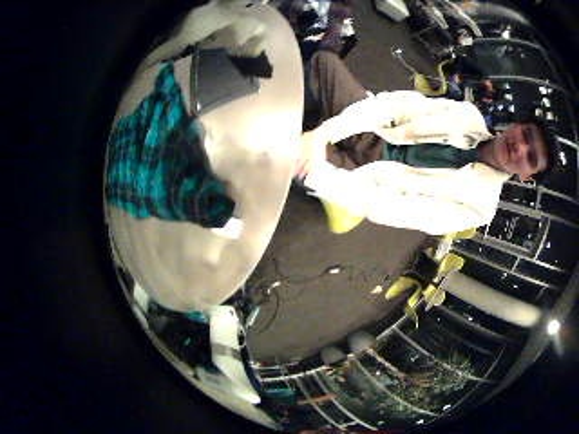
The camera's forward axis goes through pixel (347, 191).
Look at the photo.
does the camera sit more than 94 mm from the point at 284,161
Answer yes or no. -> yes
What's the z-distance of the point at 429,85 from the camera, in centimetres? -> 141.3
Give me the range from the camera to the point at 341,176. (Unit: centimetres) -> 39.3
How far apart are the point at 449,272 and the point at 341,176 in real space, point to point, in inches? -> 123.8
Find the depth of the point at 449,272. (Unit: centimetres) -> 204.8
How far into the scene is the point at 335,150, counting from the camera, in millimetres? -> 469
